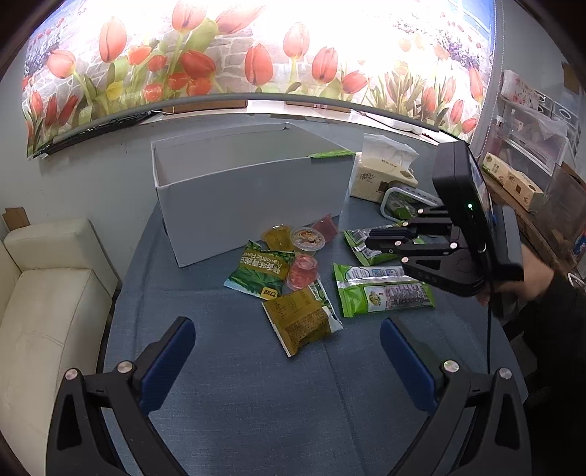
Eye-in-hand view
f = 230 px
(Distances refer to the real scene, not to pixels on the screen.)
est. distance point (214, 409) to point (195, 134): 41cm
camera range to point (227, 189): 24cm
point (391, 275) distance to camera: 28cm
point (195, 134) vs point (382, 245) closest: point (382, 245)
point (214, 409) observed depth: 16cm
point (143, 171) observed depth: 49cm
point (454, 249) depth: 16cm
